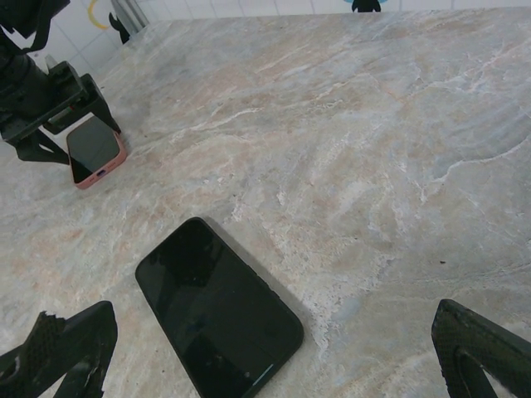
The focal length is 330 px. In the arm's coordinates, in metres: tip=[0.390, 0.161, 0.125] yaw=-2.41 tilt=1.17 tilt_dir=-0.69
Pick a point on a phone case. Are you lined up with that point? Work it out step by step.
Phone case: at (288, 356)
Going straight down, the gripper lands at: (347, 386)
Gap right in the image ~ -0.031 m
Gap up in the image ~ 0.017 m
Image right, in the arm's axes = (cos(yaw), sin(yaw)) = (cos(-2.41), sin(-2.41)) = (-0.744, -0.668)
Image up, in the arm's axes = (-sin(yaw), cos(yaw)) = (0.668, -0.744)
Move = gap right * image right + gap up * image up = -0.031 * (-0.744, -0.668) + 0.017 * (0.668, -0.744) = (0.034, 0.008) m
Target = tip + move = (0.390, 0.161) + (0.034, 0.008) = (0.424, 0.169) m
Length of the move = sqrt(0.034**2 + 0.008**2) = 0.035 m
Lined up (within 0.02 m)? 0.035 >= 0.02, so no
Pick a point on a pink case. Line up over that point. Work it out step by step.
Pink case: at (122, 153)
Going straight down, the gripper lands at: (347, 386)
Gap right in the image ~ -0.238 m
Gap up in the image ~ 0.266 m
Image right, in the arm's axes = (cos(yaw), sin(yaw)) = (cos(-2.41), sin(-2.41)) = (-0.744, -0.668)
Image up, in the arm's axes = (-sin(yaw), cos(yaw)) = (0.668, -0.744)
Move = gap right * image right + gap up * image up = -0.238 * (-0.744, -0.668) + 0.266 * (0.668, -0.744) = (0.355, -0.039) m
Target = tip + move = (0.390, 0.161) + (0.355, -0.039) = (0.745, 0.122) m
Length of the move = sqrt(0.355**2 + (-0.039)**2) = 0.357 m
Lined up before the move (within 0.02 m)? 0.357 >= 0.02, so no
